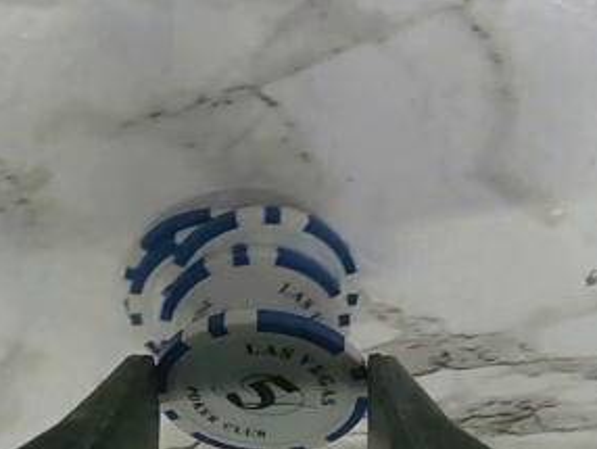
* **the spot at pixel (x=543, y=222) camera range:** 182 millimetres
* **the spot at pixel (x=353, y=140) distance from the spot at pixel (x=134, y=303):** 59 millimetres
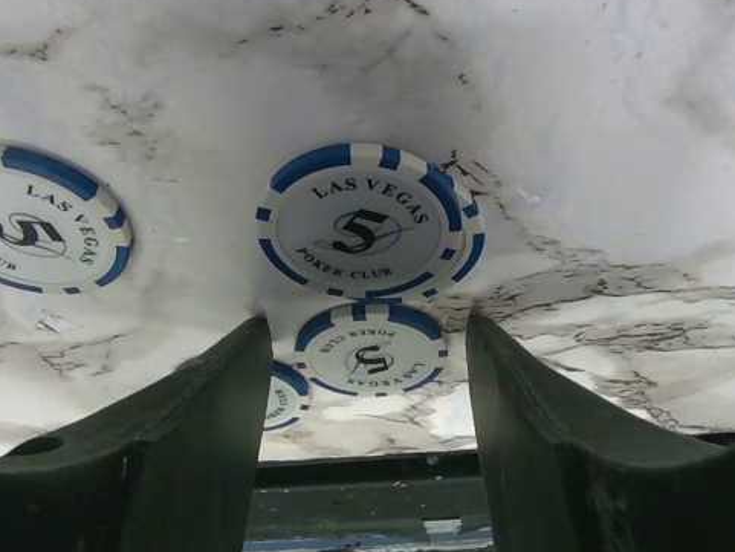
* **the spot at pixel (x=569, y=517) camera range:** 60 millimetres
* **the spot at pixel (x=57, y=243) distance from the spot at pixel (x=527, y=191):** 98 millimetres
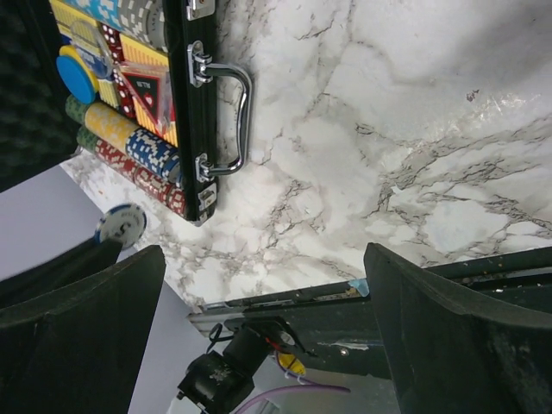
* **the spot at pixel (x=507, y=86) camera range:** 170 millimetres
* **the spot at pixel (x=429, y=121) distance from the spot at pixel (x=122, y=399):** 206 millimetres
